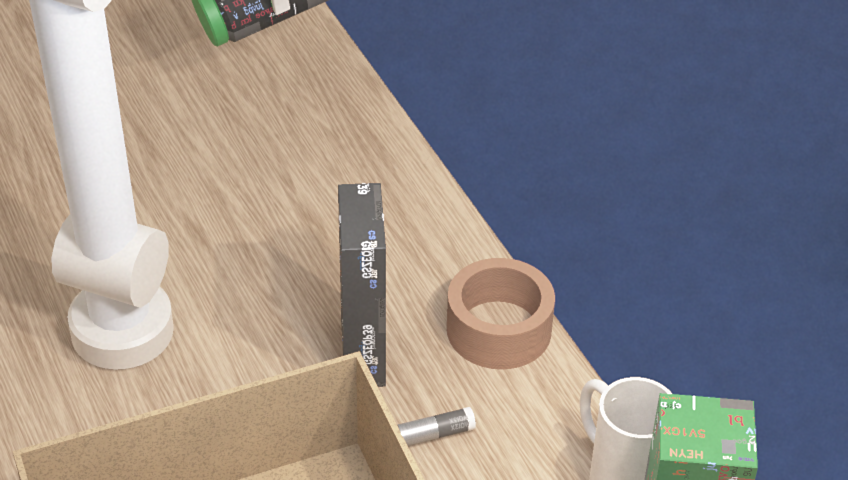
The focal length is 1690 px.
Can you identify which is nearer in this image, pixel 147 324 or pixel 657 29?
pixel 147 324

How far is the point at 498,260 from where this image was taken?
1635 mm

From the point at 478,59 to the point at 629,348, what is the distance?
0.745 meters

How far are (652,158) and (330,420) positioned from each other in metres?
1.536

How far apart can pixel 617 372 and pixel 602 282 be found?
19.1 centimetres

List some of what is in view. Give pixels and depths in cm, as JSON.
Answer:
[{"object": "mug", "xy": [628, 415], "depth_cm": 147.3}]

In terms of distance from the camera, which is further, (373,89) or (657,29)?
(657,29)

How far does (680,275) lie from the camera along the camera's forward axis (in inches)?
106.93

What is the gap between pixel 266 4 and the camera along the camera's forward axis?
1.700 metres

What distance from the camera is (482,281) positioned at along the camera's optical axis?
1636mm

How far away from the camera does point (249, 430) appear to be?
145.6 cm

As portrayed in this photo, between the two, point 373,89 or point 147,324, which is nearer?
point 147,324

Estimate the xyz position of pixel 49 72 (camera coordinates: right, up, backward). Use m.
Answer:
(-0.303, 0.136, -1.366)

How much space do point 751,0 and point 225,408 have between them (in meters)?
2.086

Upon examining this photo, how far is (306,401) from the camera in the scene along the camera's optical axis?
146.0 centimetres

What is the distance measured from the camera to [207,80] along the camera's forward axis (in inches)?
74.83

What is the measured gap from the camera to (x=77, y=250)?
1518 millimetres

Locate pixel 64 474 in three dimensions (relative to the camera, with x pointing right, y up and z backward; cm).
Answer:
(-29.9, -19.5, -140.2)
